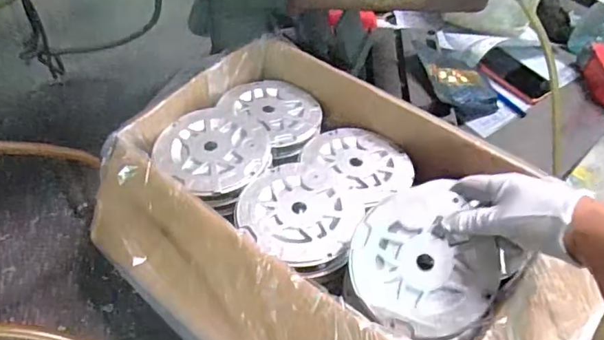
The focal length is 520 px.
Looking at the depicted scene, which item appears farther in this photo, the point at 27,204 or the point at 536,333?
the point at 27,204

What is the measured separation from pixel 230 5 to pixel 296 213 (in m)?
0.369

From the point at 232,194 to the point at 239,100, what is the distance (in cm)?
16.2

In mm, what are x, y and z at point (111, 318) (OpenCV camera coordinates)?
(-247, 192, 670)

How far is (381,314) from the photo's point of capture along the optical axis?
482mm

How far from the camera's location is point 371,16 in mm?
973

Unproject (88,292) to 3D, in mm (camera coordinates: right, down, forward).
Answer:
(-288, 165, 696)

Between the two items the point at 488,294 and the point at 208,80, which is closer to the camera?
the point at 488,294

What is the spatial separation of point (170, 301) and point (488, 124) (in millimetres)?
644

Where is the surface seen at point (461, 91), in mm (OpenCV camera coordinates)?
(279, -136, 903)

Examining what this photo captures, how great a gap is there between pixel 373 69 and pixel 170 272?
525mm

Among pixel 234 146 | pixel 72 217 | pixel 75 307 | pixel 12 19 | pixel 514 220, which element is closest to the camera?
pixel 514 220

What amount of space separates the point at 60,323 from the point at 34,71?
601 mm

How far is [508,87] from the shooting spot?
3.206 feet

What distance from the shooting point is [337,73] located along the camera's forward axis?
68.8 cm

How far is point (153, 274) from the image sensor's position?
56.0cm

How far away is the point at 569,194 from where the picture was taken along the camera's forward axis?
42.2 centimetres

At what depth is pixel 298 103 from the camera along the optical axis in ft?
2.260

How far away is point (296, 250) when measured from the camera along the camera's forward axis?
20.75 inches

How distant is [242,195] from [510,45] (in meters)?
0.759

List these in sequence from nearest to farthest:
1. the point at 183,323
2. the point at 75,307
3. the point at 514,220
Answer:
the point at 514,220 → the point at 183,323 → the point at 75,307

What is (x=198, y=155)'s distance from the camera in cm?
60.8

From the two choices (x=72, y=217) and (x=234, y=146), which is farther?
(x=72, y=217)
